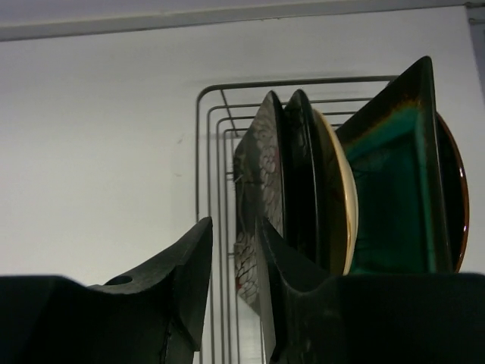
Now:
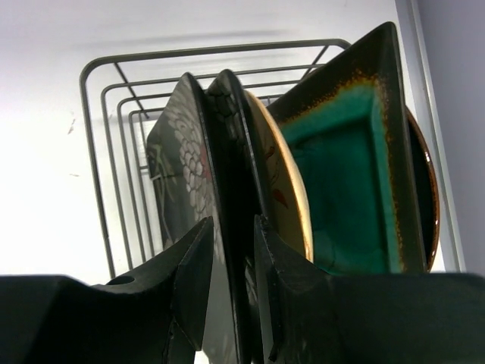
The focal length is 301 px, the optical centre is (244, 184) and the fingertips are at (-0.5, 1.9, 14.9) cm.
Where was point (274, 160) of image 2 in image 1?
[333, 164]
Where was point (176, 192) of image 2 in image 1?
[252, 194]
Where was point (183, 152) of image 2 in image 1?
[261, 157]
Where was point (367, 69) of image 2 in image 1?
[411, 93]
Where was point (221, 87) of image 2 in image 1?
[295, 103]
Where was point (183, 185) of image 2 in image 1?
[258, 186]
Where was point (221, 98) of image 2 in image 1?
[294, 113]
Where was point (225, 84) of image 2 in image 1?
[297, 100]
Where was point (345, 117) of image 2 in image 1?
[396, 134]
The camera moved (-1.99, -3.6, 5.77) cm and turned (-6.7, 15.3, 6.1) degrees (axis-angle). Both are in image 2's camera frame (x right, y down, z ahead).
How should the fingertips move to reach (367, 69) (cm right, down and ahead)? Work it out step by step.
Same point in image 1: (411, 93)
Lens distortion: small
Without the rotation = (411, 93) rotated by (6.7, -15.3, -6.1) degrees = (311, 52)
Shift in x = 311 - 367 = -56 px
Pixels from centre = 311 - 244 = 67 px
Depth = (focal length × move right - pixels from centre × move ahead) / shift = (301 × (-1.99) - 67 × 5.77) / (-56) = (-598.99 - 386.59) / (-56) = -985.58 / (-56) = 17.6 cm
Right of the camera = (x - centre x) × depth / focal length = (367 - 244) × 17.6 / 301 = 7.2 cm
Down from the camera = (y - centre y) × depth / focal length = (69 - 184) × 17.6 / 301 = -6.7 cm
From the fingertips = (right, down, depth) - fingertips = (7.2, -6.7, 17.6) - (-0.5, 1.9, 14.9) = (7.7, -8.6, 2.7) cm
Between the fingers? no
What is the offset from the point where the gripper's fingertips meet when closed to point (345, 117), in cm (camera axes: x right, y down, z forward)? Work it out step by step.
Same point in image 1: (396, 134)
Lens distortion: small
Without the rotation = (396, 134) rotated by (6.7, -15.3, -6.1) degrees = (301, 92)
Shift in x = 301 - 345 = -44 px
Pixels from centre = 301 - 244 = 57 px
Depth = (focal length × move right - pixels from centre × move ahead) / shift = (301 × (-1.99) - 57 × 5.77) / (-44) = (-598.99 - 328.89) / (-44) = -927.88 / (-44) = 21.1 cm
Right of the camera = (x - centre x) × depth / focal length = (345 - 244) × 21.1 / 301 = 7.1 cm
Down from the camera = (y - centre y) × depth / focal length = (117 - 184) × 21.1 / 301 = -4.7 cm
From the fingertips = (right, down, depth) - fingertips = (7.1, -4.7, 21.1) - (-0.5, 1.9, 14.9) = (7.6, -6.6, 6.2) cm
Between the fingers? no
